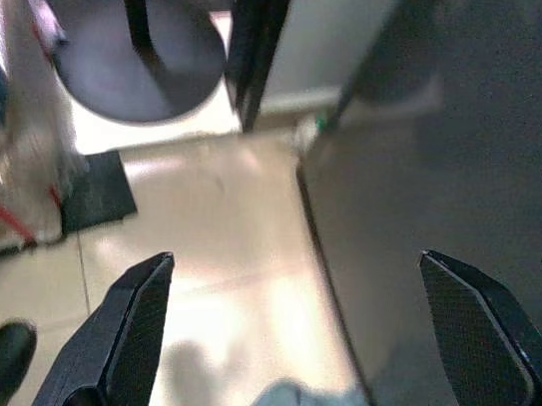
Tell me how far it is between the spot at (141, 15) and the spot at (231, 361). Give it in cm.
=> 66.4 centimeters
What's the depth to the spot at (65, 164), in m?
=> 0.611 meters
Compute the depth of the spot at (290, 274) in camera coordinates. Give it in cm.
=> 77.3 centimeters
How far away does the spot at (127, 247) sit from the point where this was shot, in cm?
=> 72.3 centimeters
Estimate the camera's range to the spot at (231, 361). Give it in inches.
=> 26.6 inches
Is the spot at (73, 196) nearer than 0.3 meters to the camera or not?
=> No
